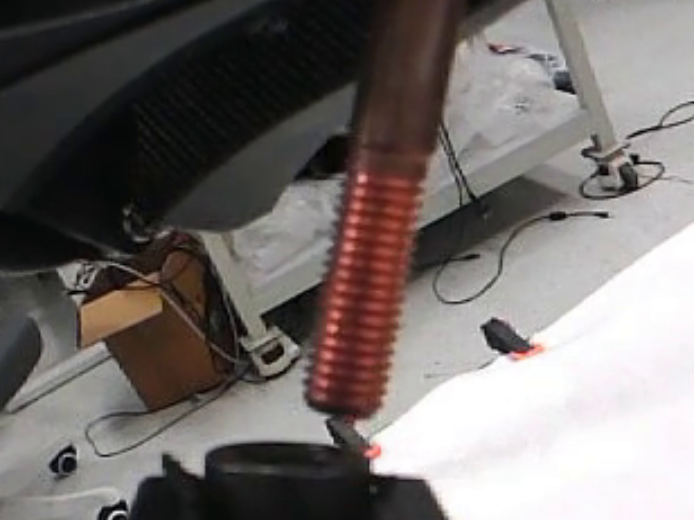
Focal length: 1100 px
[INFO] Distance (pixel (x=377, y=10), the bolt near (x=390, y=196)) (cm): 1.9
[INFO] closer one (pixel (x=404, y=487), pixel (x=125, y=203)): pixel (x=404, y=487)
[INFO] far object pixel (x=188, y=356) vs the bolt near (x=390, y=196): pixel (x=188, y=356)
